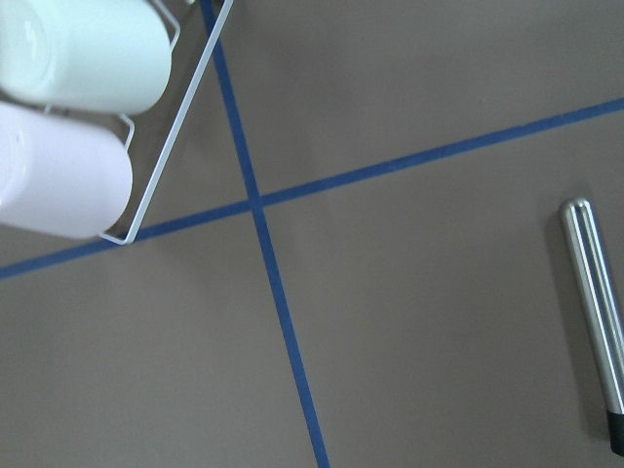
Q: At what distance from the camera does the spot at (14, 212) appear?
A: Approximately 23.5 centimeters.
Q: How far does the camera sit from the spot at (436, 215)?
A: Its depth is about 38.2 centimeters.
Q: Quick one: depth of the spot at (267, 232)?
A: About 38.5 centimeters.
Q: Give an estimate of the distance between the spot at (306, 57) and the spot at (14, 212).
A: My estimate is 25.5 centimeters.
Q: How far away from the viewer does the spot at (306, 57) sit?
A: It's about 38.5 centimeters away.
